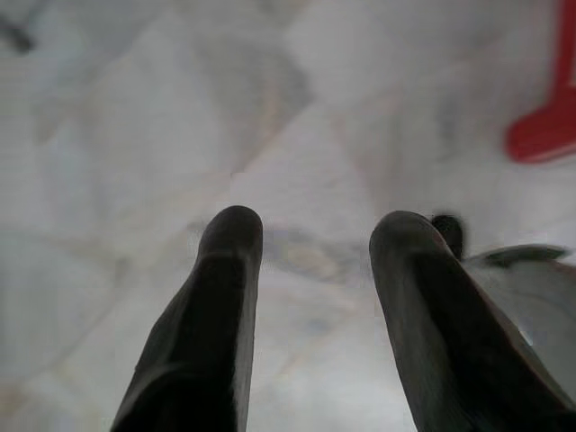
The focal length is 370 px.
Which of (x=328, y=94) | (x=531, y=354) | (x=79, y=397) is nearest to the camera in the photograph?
(x=531, y=354)

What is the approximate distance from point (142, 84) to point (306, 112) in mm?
400

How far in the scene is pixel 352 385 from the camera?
0.644 metres

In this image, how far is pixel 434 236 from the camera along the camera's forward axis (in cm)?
8.6

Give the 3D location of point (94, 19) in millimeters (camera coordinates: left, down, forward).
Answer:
(437, -440, 810)

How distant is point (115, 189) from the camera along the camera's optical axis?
2.621 ft

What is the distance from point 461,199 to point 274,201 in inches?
12.54

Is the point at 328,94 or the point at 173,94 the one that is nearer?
the point at 328,94

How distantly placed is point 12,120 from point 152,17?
1.320ft

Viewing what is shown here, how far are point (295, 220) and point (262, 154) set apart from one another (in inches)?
5.35

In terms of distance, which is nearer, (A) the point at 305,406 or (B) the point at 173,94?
(A) the point at 305,406

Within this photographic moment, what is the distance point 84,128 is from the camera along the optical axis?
81.5 centimetres

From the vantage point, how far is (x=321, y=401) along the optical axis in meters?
0.654

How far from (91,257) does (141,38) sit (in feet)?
1.638

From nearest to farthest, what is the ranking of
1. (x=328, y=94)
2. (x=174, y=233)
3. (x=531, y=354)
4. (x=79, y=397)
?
(x=531, y=354) → (x=328, y=94) → (x=174, y=233) → (x=79, y=397)

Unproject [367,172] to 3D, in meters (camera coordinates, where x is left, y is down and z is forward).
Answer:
(-0.133, -0.074, 0.626)

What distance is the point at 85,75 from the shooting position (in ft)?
2.673

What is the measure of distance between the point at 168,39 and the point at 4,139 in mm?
448

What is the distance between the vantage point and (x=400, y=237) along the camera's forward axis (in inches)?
3.40

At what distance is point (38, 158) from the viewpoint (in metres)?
0.827

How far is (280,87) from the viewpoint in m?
0.658

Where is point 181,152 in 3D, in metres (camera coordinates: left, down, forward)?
(0.226, -0.130, 0.755)

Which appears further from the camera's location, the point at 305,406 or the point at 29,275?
the point at 29,275
